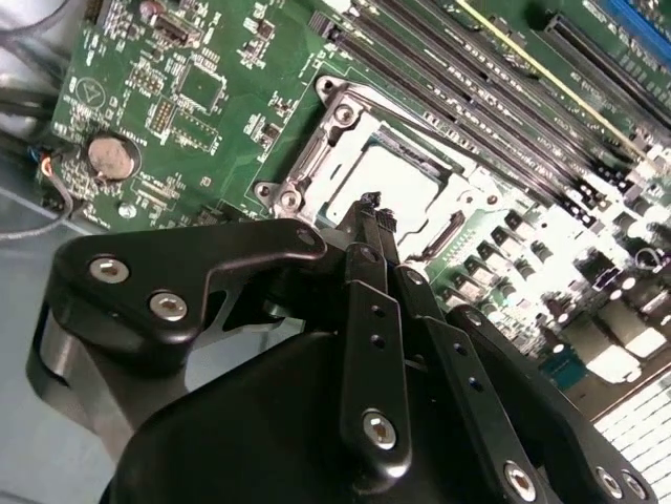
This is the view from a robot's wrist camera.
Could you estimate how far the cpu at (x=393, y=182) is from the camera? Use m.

0.189

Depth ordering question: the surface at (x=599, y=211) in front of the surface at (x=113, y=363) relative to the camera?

no

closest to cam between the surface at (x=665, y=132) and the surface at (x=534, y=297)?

surface at (x=665, y=132)

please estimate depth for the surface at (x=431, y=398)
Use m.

0.084

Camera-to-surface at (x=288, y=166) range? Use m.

0.193

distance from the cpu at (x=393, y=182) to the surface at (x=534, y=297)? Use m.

0.108

